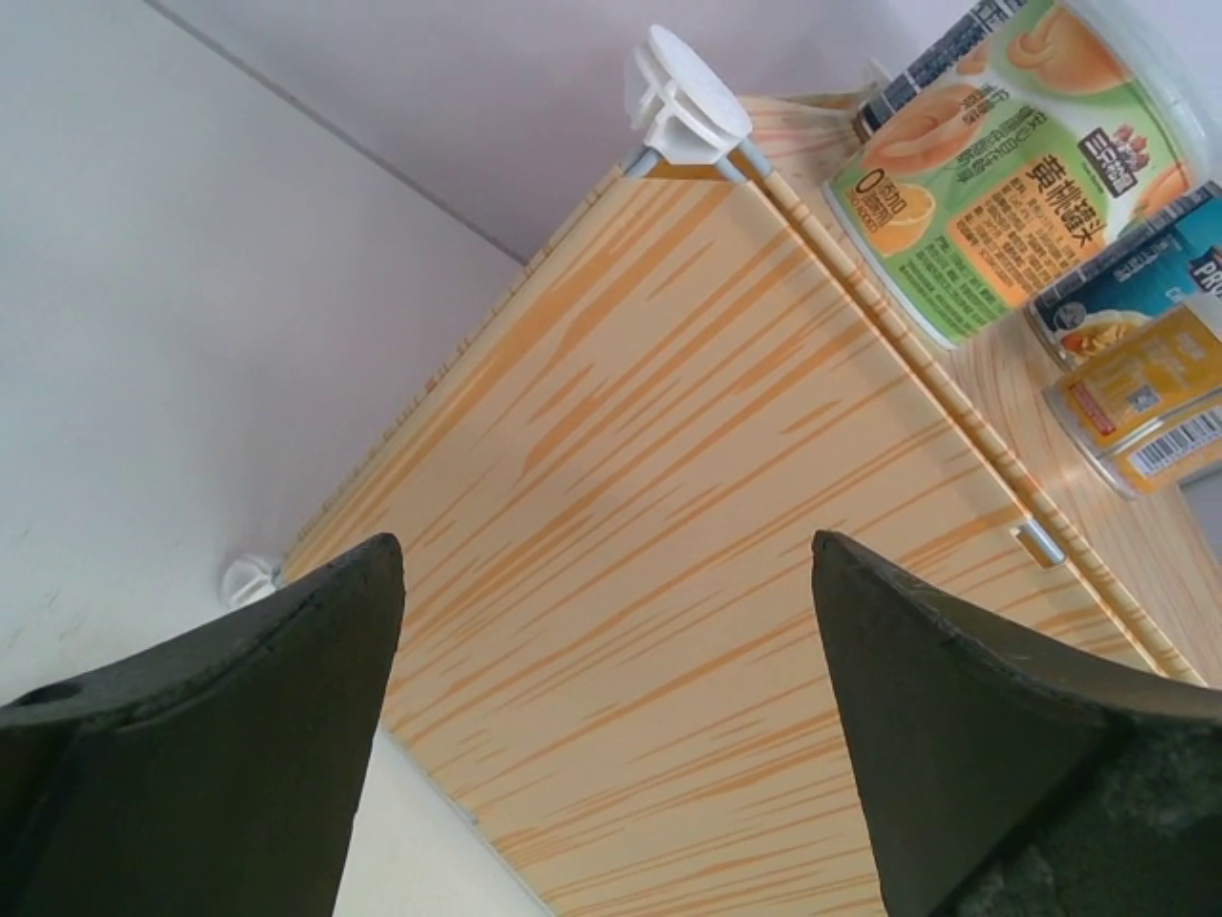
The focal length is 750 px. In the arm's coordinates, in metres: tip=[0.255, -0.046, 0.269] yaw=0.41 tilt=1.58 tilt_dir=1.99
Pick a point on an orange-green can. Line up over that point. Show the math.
Orange-green can: at (1062, 132)
Going straight down, the gripper lands at: (201, 824)
Error right in the picture ≈ 0.075 m
Error up in the picture ≈ 0.114 m
Picture right, in the arm's axes = (cos(yaw), sin(yaw)) = (cos(0.41), sin(0.41)) = (0.917, 0.399)
Picture up, in the arm's axes = (-sin(yaw), cos(yaw)) = (-0.399, 0.917)
Move = error right × picture right + error up × picture up = 0.075 × (0.917, 0.399) + 0.114 × (-0.399, 0.917) = (0.023, 0.134) m
New position = tip + move = (0.255, -0.046) + (0.023, 0.134) = (0.278, 0.088) m
Distance to move = √(0.023² + 0.134²) = 0.136 m
Lined up before the move (within 0.02 m)? 0.136 ≥ 0.02, so no
